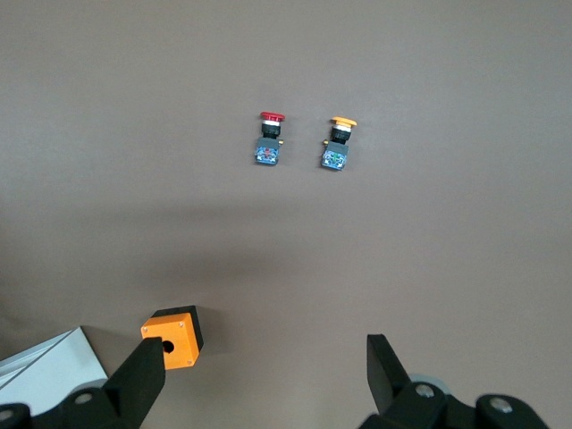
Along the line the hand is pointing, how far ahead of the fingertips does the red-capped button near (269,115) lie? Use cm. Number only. 37.7
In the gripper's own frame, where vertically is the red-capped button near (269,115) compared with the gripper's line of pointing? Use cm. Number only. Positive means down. -16.8
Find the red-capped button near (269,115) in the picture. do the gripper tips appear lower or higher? lower
